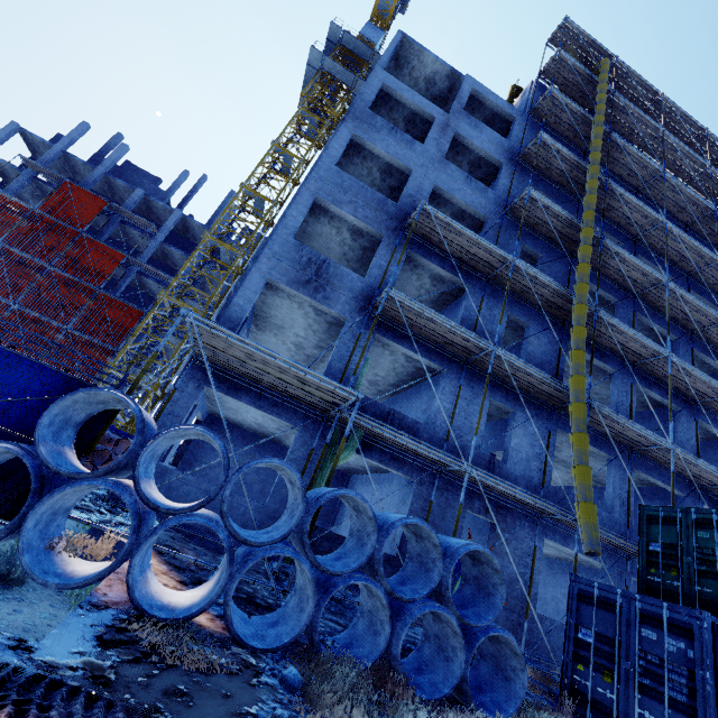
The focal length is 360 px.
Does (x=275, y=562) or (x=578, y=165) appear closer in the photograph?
(x=275, y=562)

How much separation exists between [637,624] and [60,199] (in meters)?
44.2

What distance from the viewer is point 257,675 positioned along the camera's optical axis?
12.8 ft

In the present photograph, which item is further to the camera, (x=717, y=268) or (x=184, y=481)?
(x=717, y=268)

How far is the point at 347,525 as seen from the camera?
51.9 feet

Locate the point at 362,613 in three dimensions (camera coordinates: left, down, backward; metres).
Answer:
(-0.07, 4.32, -6.10)

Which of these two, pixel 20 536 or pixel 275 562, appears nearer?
pixel 20 536

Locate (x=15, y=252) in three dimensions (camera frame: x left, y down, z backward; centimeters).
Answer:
(2839, -875, -2964)

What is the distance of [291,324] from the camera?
15.1 metres

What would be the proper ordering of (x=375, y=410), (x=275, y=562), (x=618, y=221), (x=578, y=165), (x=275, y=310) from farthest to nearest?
(x=618, y=221), (x=578, y=165), (x=275, y=310), (x=375, y=410), (x=275, y=562)

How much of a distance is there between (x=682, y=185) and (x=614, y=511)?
18.6 meters

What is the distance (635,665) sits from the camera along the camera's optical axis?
22.3 feet

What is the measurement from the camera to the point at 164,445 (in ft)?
18.8

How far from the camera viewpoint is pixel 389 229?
1395 cm

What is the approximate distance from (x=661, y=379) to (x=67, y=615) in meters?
21.2

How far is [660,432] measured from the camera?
17516mm

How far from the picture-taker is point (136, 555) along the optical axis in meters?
4.38

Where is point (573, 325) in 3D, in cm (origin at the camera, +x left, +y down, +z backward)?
(-742, -114, -1239)

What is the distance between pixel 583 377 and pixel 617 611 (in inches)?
248

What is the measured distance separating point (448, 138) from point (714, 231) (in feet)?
59.1

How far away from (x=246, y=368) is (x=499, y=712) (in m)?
8.15

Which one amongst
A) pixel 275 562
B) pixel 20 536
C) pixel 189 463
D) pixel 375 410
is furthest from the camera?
pixel 189 463

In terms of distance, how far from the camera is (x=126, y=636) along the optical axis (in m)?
3.82
